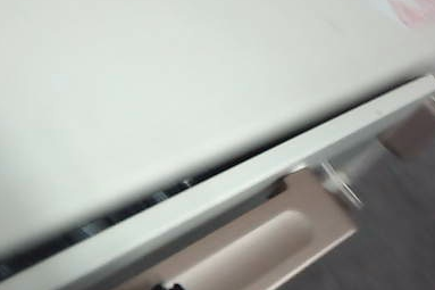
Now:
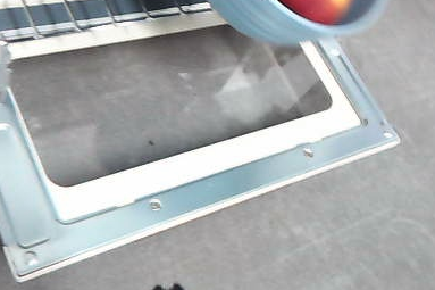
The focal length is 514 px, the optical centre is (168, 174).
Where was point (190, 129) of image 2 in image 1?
out of view
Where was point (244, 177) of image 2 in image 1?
out of view
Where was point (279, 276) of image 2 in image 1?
out of view
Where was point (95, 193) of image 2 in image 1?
out of view
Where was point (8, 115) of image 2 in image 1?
out of view
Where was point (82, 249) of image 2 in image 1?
out of view
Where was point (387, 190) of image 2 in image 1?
out of view
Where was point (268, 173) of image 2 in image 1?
out of view
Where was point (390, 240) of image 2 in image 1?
out of view
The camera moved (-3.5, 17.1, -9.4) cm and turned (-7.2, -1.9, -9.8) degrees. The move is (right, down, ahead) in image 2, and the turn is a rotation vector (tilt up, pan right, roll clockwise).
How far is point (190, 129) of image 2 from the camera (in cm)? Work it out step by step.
In image 1: out of view, so can't triangulate
Depth ~ 38.5 cm
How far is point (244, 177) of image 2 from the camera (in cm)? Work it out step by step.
In image 1: out of view, so can't triangulate
Depth ~ 32.4 cm
